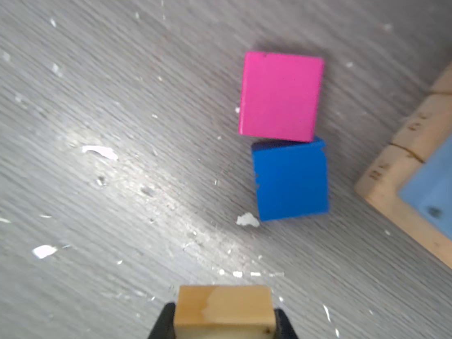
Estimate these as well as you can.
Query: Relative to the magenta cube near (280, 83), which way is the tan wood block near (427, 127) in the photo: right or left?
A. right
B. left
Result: A.
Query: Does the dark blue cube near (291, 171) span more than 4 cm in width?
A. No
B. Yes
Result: A.
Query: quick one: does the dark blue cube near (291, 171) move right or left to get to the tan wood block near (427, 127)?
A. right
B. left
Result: A.
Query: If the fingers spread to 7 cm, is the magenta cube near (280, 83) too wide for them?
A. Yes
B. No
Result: B.
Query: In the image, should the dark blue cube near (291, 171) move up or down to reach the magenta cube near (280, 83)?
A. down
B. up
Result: B.
